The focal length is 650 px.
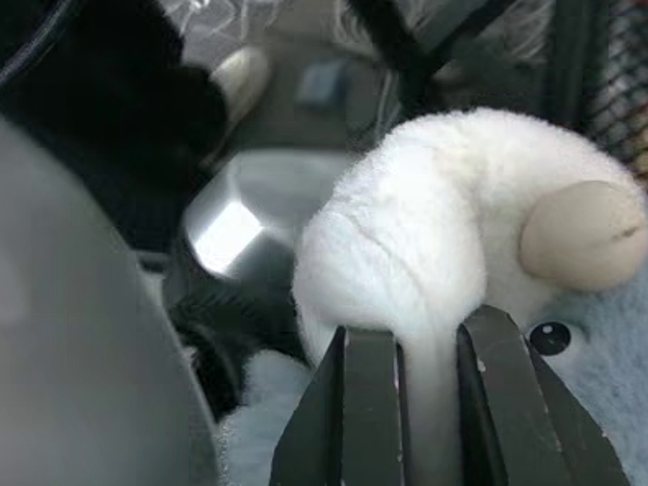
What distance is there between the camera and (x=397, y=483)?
6.4cm

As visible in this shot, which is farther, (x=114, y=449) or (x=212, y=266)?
(x=212, y=266)

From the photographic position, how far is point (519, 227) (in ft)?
0.342

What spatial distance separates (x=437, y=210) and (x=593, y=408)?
3.9 centimetres

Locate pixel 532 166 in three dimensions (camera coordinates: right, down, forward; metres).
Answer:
(0.034, -0.012, 0.106)

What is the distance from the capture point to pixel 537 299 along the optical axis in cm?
10.3

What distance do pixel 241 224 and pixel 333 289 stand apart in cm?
20.7

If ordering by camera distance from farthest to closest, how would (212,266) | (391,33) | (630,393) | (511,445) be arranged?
(391,33) → (212,266) → (630,393) → (511,445)

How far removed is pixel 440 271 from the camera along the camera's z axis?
89 mm

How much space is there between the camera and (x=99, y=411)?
0.136m

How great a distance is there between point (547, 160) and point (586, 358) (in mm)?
33

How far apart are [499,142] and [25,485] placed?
0.103m

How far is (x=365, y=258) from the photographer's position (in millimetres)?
89

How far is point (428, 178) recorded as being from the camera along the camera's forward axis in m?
0.099

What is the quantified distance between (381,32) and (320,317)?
2.856ft

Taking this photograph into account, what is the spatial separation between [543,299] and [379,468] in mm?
50

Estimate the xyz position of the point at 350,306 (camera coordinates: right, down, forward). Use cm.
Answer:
(0.4, 0.9, 8.7)

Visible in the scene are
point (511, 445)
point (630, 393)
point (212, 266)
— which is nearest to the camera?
point (511, 445)

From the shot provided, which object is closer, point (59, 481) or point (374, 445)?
point (374, 445)

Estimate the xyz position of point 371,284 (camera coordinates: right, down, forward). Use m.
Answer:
(0.006, 0.006, 0.087)

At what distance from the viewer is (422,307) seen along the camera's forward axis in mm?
86

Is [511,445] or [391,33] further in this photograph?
[391,33]

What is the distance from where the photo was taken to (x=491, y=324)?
0.089m
